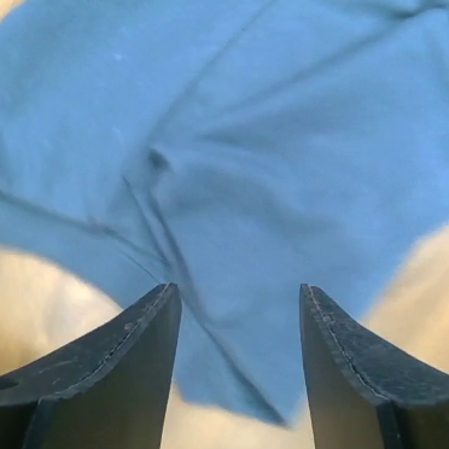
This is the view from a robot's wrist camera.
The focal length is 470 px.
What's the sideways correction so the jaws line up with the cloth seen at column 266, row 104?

1.1cm right.

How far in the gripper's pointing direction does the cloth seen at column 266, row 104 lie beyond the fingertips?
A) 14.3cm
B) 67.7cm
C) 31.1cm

A

